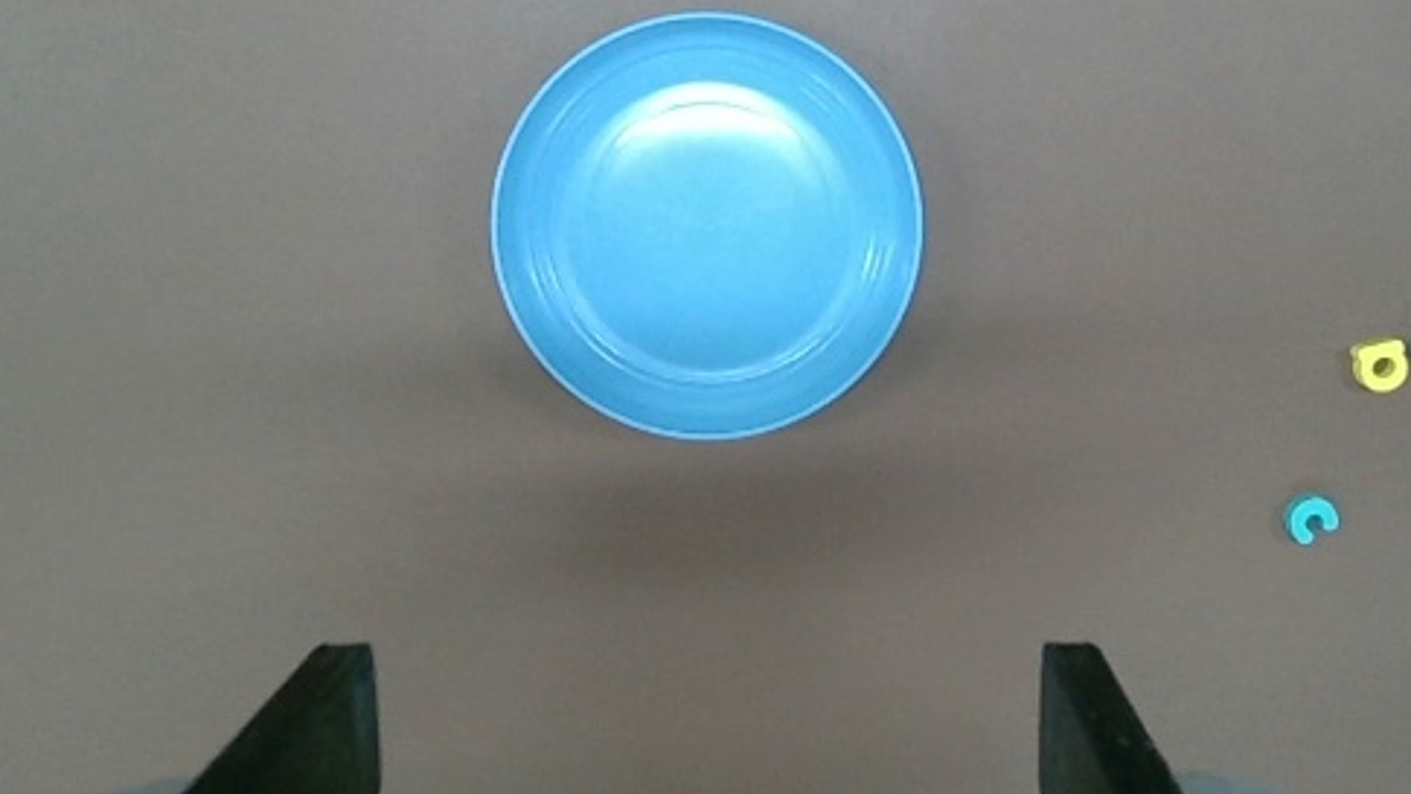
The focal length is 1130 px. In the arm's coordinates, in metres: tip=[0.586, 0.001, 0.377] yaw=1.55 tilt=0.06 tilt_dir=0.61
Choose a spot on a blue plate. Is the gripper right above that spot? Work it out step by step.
Blue plate: pixel (705, 225)
Spot straight below the gripper: (736, 268)
Offset right in the image ≈ -0.014 m
Offset up in the image ≈ 0.021 m
Image right, in the arm's axes = (cos(yaw), sin(yaw)) = (cos(1.55), sin(1.55)) = (0.021, 1.000)
Image up, in the arm's axes = (-sin(yaw), cos(yaw)) = (-1.000, 0.021)
Move = offset right × image right + offset up × image up = -0.014 × (0.021, 1.000) + 0.021 × (-1.000, 0.021) = (-0.021, -0.014) m
New position = tip + move = (0.586, 0.001) + (-0.021, -0.014) = (0.565, -0.013) m
Length of the move = √((-0.021)² + (-0.014)²) = 0.025 m
Lined up (within 0.02 m)? 0.025 ≥ 0.02, so no
